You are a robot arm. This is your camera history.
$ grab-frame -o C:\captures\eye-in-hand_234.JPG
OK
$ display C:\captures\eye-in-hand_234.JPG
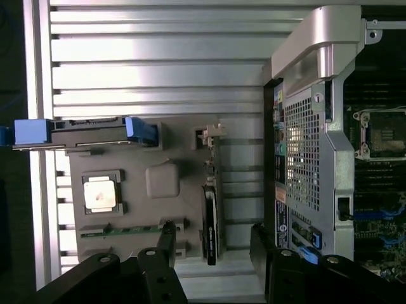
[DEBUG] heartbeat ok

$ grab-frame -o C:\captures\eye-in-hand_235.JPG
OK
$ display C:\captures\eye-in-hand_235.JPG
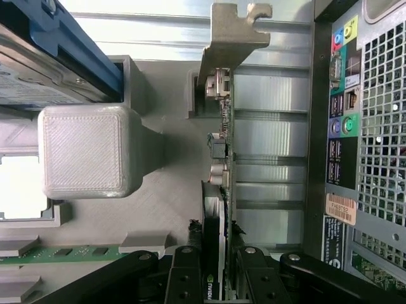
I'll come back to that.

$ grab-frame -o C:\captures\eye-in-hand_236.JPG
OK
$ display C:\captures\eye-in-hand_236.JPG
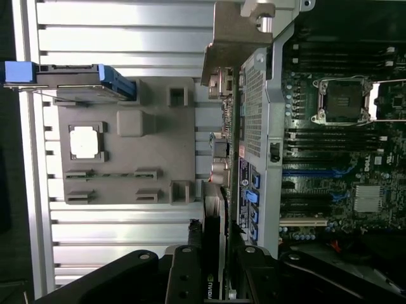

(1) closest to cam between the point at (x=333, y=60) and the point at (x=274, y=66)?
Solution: The point at (x=274, y=66).
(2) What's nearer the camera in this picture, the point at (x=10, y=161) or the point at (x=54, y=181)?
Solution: The point at (x=54, y=181).
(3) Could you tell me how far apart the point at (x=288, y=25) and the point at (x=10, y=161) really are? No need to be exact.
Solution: 1458 millimeters.
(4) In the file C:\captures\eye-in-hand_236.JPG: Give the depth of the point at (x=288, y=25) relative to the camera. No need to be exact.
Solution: 244 millimeters.
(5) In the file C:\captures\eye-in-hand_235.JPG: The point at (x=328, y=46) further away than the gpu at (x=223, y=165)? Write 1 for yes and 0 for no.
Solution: 1
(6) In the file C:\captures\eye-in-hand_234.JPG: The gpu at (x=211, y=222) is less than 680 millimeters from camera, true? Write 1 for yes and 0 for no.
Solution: 1
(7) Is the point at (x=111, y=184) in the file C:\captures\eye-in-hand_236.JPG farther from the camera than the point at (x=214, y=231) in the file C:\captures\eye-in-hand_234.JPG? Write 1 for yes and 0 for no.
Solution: 1
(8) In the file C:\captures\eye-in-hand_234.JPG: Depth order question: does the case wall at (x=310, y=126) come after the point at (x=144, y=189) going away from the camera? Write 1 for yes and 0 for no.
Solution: 0
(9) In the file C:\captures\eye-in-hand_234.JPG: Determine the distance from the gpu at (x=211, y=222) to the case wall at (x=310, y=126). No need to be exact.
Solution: 152 millimeters.
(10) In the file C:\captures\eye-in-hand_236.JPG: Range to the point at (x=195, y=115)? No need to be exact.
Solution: 414 millimeters.
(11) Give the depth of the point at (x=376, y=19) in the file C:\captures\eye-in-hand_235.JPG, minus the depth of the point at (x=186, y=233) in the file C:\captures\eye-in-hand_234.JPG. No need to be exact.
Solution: -209 millimeters.
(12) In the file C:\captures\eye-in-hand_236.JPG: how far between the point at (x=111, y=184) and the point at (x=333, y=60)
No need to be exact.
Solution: 406 millimeters.
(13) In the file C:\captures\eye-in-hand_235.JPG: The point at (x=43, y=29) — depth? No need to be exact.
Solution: 84 millimeters.
